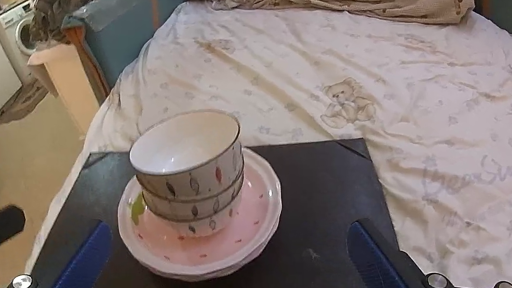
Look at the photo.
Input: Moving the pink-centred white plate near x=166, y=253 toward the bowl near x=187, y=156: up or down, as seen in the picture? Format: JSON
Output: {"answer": "up"}
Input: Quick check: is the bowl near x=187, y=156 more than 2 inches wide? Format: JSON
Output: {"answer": true}
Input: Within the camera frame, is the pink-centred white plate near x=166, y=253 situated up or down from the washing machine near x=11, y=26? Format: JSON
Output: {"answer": "down"}
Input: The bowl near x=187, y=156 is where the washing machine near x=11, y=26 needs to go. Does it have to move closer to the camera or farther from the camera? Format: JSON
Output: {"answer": "closer"}
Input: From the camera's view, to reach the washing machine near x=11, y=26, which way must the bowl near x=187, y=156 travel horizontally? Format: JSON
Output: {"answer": "left"}
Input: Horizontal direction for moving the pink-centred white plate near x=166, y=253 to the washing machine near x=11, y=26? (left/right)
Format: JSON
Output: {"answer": "left"}
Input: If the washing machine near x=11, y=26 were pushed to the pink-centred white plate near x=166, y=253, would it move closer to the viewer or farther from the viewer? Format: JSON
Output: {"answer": "closer"}
